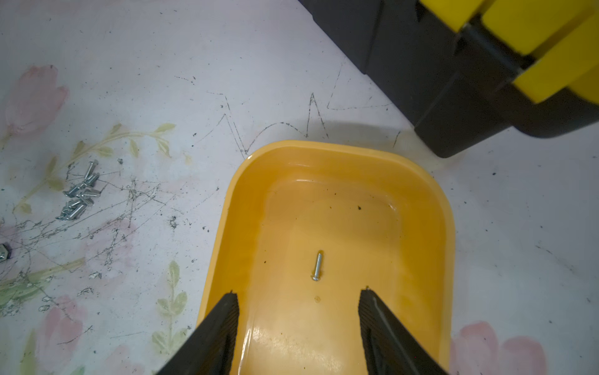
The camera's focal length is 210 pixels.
Query: How far does the hand have to reach forward to get level with the storage box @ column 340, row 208?
Result: The remaining forward travel before the fingers are even with the storage box is 11.8 cm.
Query: how far sideways is the storage box from the tool tip
Result: I need to move sideways to line up with the storage box, and the move is 4.4 cm to the right.
